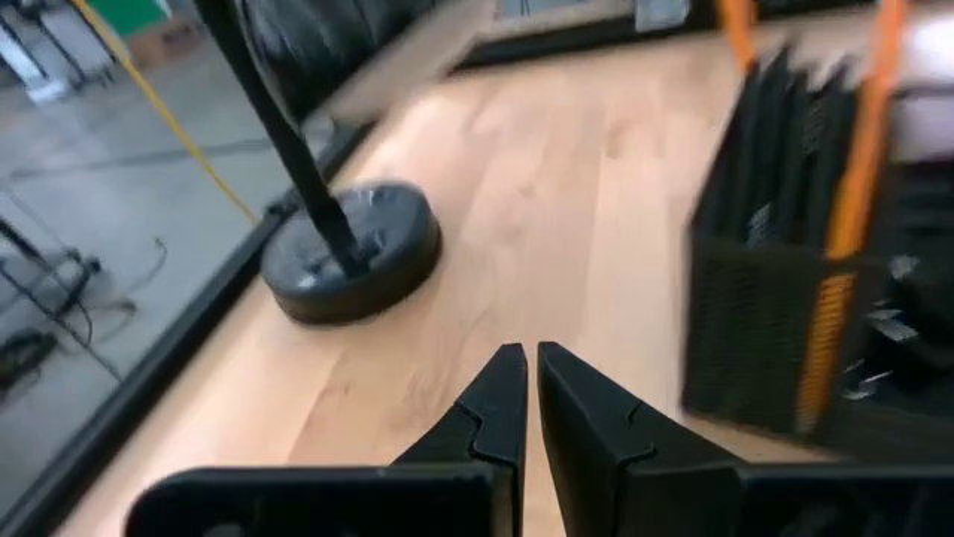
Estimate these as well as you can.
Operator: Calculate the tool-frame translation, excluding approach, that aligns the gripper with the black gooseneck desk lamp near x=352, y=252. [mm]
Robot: 95 mm left; 40 mm down.
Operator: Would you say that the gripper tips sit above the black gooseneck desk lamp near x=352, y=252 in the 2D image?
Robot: No.
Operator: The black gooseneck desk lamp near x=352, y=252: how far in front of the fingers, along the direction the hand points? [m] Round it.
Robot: 0.21 m.
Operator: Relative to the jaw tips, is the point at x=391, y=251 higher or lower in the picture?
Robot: Higher.
